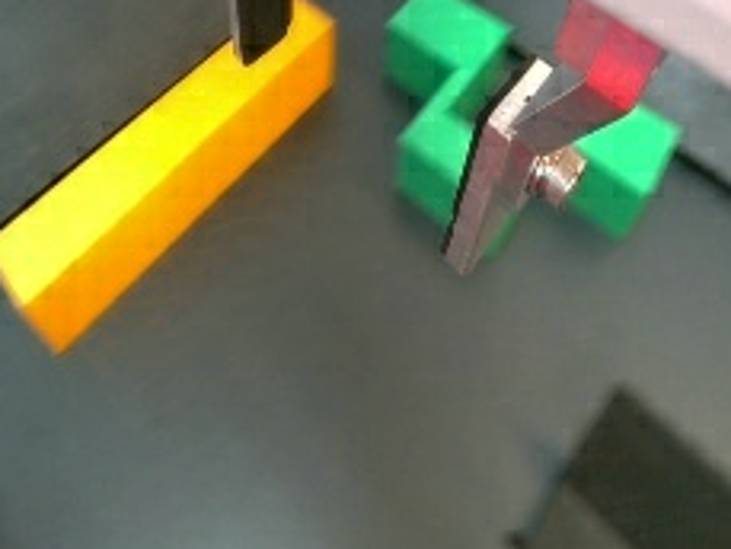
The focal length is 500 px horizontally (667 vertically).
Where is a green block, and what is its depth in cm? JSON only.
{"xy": [438, 33], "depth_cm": 30.1}
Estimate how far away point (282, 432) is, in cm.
22.4
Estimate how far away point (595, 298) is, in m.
0.251
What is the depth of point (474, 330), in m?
0.245
